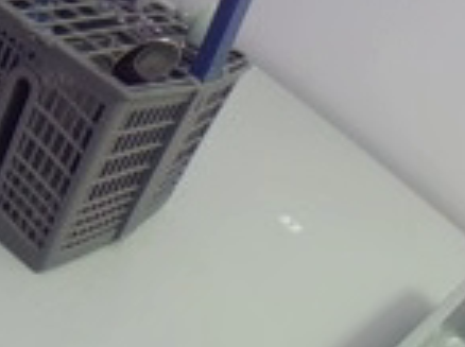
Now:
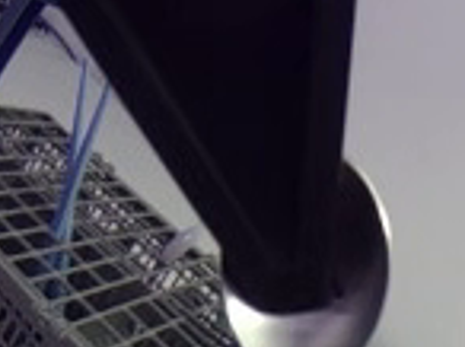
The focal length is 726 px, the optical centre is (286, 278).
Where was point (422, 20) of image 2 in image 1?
out of view
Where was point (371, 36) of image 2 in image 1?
out of view
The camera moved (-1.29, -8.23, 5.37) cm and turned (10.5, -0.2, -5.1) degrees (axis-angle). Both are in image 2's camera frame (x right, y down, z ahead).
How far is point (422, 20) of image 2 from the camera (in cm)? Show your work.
Same point in image 1: out of view, so can't triangulate
Depth by eye ≈ 74.3 cm
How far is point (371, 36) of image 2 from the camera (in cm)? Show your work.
Same point in image 1: out of view, so can't triangulate
Depth by eye ≈ 77.4 cm
